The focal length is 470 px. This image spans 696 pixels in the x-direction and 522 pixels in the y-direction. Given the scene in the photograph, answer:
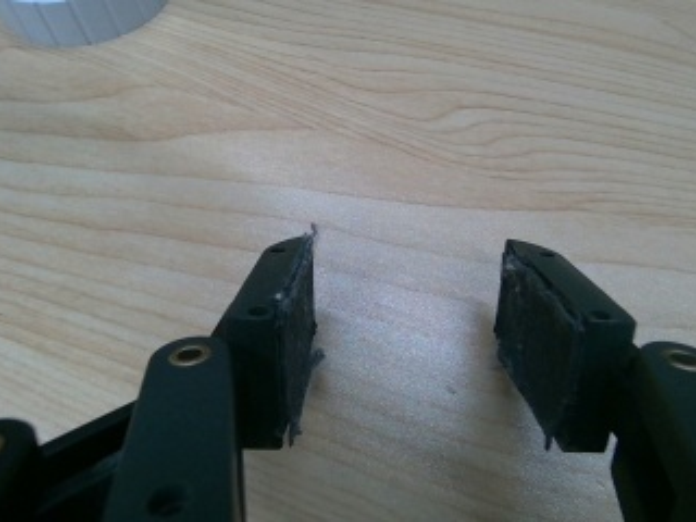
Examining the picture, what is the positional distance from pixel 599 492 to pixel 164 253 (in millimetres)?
112

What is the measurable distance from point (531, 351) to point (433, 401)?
0.028 metres

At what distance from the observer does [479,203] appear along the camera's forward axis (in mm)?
127

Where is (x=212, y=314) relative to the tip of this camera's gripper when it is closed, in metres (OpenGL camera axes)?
(-0.046, -0.006, -0.001)

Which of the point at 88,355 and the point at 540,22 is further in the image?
the point at 540,22

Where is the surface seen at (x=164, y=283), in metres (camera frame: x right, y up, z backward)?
(-0.045, -0.006, -0.117)

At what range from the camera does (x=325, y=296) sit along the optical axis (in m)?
0.114

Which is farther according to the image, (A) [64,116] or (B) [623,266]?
(A) [64,116]

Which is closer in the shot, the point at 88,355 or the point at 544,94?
the point at 88,355

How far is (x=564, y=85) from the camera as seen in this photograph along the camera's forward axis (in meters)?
0.150

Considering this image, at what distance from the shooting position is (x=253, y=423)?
7.4 cm

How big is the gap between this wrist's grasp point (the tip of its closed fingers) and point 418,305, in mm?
5

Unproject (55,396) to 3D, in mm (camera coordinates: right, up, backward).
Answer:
(-63, -29, -104)

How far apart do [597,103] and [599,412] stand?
11.3cm

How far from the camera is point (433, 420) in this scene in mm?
99

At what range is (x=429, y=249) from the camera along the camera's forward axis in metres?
0.120

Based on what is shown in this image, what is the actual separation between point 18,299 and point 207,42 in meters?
0.102

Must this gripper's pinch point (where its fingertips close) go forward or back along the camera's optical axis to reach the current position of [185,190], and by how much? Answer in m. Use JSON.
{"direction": "forward", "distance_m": 0.020}

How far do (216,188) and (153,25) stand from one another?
0.081m

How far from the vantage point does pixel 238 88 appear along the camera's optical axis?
15.2 cm

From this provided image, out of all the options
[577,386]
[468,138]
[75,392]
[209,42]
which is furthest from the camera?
[209,42]

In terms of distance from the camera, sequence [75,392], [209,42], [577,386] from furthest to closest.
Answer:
1. [209,42]
2. [75,392]
3. [577,386]

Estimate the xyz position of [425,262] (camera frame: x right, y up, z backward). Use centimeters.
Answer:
(2.0, 0.0, -11.8)

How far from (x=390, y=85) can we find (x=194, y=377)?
0.118 meters

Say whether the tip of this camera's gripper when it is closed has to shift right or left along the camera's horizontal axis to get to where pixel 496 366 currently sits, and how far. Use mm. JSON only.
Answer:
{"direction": "right", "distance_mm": 20}

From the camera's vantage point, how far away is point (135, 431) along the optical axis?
0.054 metres

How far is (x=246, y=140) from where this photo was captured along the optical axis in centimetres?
14.0
